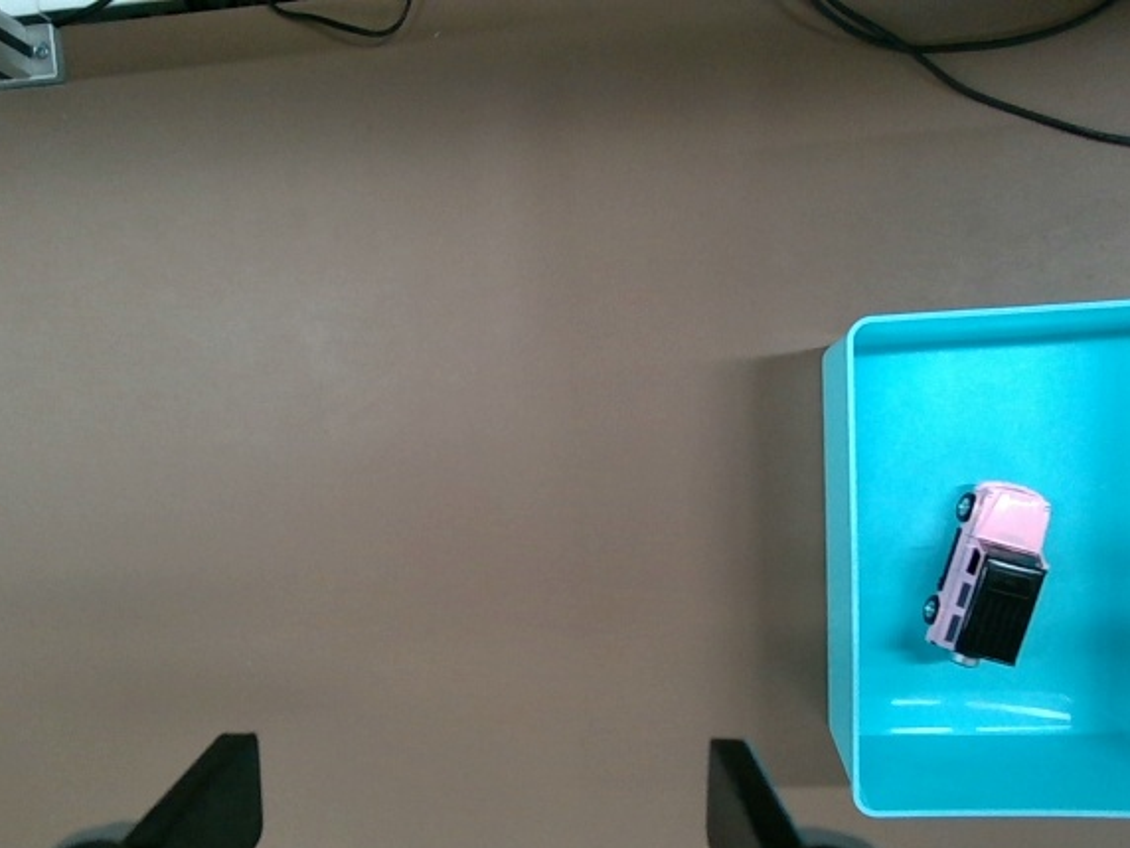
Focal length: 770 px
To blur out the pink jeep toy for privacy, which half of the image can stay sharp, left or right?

left

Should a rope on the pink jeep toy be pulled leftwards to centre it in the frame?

yes

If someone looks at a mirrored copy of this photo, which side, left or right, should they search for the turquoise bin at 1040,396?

left

